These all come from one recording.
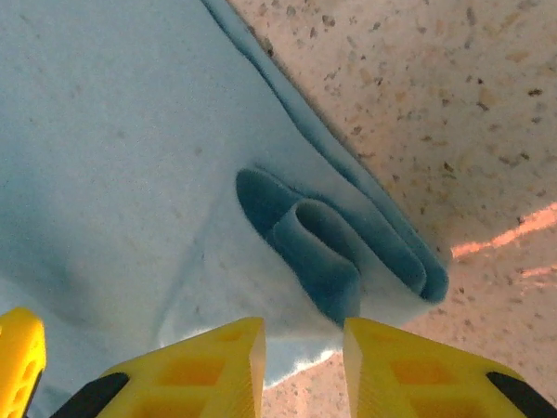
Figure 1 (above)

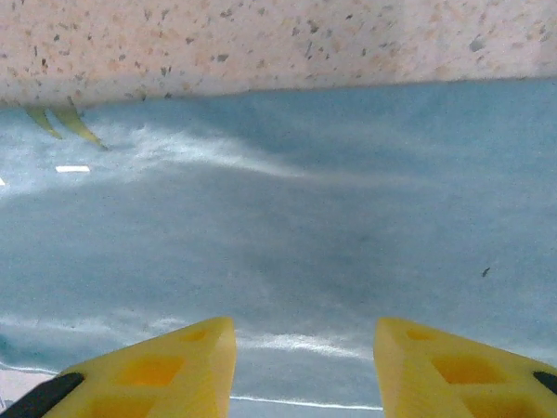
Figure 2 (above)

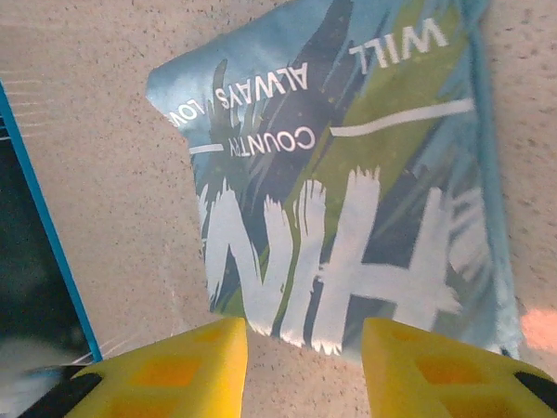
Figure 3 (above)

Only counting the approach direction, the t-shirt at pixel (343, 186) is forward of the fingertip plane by 4.3 in.
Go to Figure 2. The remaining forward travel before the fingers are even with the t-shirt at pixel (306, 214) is 2.0 in.
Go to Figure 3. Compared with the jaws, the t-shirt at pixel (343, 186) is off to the right.
